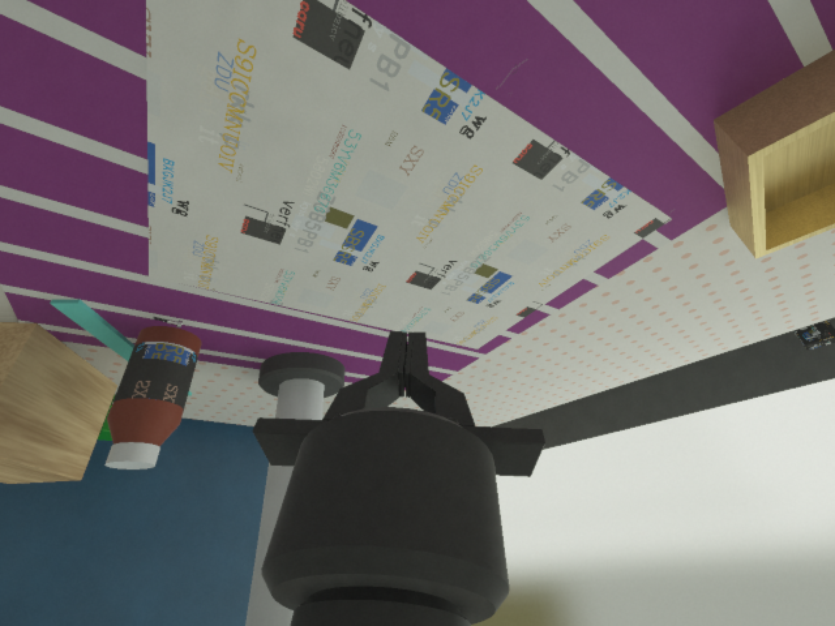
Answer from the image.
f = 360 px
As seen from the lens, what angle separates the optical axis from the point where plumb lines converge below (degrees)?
58
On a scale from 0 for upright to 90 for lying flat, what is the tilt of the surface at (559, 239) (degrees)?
90
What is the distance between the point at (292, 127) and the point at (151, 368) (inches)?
9.1
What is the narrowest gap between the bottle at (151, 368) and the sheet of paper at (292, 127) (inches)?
2.7
